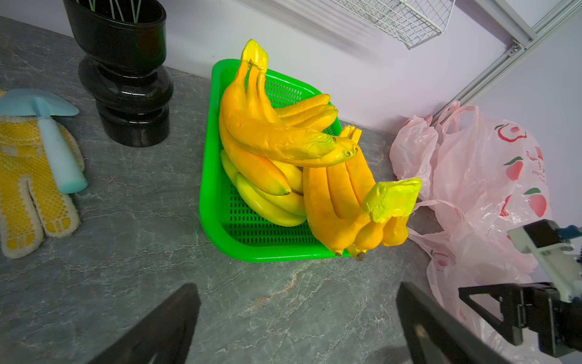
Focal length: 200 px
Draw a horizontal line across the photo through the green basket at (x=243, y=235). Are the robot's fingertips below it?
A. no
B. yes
B
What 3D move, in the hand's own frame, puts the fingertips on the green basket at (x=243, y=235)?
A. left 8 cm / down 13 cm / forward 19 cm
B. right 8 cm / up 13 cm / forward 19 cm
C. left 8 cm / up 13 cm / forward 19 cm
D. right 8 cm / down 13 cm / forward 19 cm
A
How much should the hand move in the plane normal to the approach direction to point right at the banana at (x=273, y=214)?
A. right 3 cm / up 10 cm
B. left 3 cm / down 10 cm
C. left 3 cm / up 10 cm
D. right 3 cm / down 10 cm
B
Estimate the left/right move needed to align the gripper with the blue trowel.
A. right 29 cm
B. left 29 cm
B
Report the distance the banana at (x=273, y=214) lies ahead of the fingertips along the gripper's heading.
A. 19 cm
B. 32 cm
A
